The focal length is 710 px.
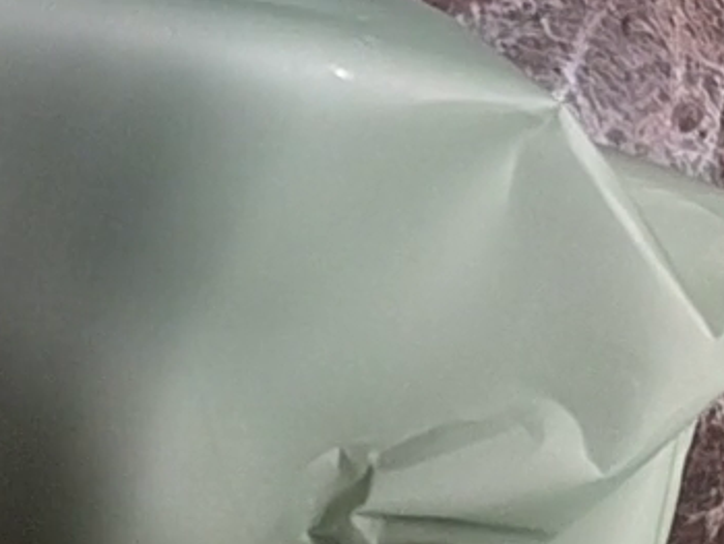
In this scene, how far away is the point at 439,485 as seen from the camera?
0.303ft

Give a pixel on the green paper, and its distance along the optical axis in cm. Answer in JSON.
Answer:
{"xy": [139, 230], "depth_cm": 7.6}

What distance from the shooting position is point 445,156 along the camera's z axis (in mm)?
79

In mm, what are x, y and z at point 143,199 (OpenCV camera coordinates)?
(-24, -8, 75)

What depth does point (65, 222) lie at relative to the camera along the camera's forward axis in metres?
0.074

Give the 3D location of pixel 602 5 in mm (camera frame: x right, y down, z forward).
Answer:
(45, -49, 120)

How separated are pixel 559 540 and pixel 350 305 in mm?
47

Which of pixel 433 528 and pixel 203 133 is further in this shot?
pixel 433 528

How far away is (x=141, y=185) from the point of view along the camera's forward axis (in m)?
0.075

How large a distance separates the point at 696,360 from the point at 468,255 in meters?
0.033

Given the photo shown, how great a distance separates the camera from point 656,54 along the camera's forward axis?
0.394ft

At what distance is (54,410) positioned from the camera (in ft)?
0.263

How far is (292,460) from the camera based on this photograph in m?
0.091

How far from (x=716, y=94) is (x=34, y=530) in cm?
13.4

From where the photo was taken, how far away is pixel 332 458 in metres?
0.093

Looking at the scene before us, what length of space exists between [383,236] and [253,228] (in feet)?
0.049
